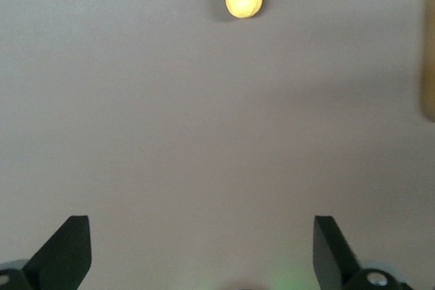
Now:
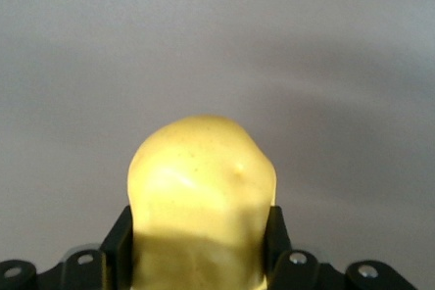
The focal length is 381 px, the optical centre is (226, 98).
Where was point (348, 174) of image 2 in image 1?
[298, 14]
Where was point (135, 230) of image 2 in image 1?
moved
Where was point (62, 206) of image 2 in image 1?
[139, 99]
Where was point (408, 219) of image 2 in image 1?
[345, 29]
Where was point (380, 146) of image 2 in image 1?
out of view
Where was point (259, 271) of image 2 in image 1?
moved
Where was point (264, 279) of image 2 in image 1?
moved
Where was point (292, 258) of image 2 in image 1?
on the gripper
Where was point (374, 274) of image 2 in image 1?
on the gripper
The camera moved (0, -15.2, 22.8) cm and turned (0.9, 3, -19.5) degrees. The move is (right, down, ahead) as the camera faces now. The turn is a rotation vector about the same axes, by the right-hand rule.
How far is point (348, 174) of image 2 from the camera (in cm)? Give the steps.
Match in image 1: (298, 14)
Lens distortion: small
Corrected for the turn = (298, 14) rotated by (-0.9, -3, 19.5) degrees = (300, 46)
Shift in y = 46 - 174 = -128 px
Pixels from centre = 46 - 98 = -52 px
Depth = (focal length * move down - pixels from centre * move ahead) / shift = (381 * (-15.2) - (-52) * 22.8) / (-128) = (-5791.2 - (-1185.6)) / (-128) = -4605.6 / (-128) = 36.0 cm
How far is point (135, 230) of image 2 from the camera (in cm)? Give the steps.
Match in image 1: it moved, so can't triangulate
Depth by eye ~ 14.0 cm
